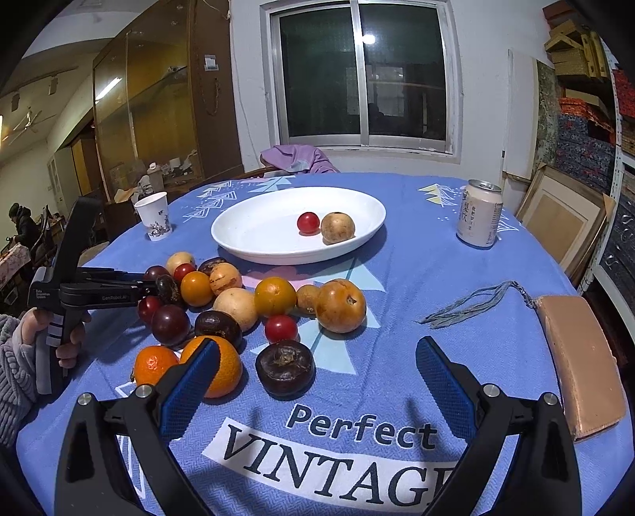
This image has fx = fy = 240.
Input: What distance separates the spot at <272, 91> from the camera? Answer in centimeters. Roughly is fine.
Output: 124 centimeters
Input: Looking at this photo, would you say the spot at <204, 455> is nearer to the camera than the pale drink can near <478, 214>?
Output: yes
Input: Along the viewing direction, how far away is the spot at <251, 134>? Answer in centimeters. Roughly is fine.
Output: 137 centimeters
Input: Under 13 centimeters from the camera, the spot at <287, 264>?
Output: no
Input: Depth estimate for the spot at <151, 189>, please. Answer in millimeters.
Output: 1168 millimeters
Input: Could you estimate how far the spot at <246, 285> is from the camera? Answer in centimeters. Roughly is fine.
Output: 27 centimeters
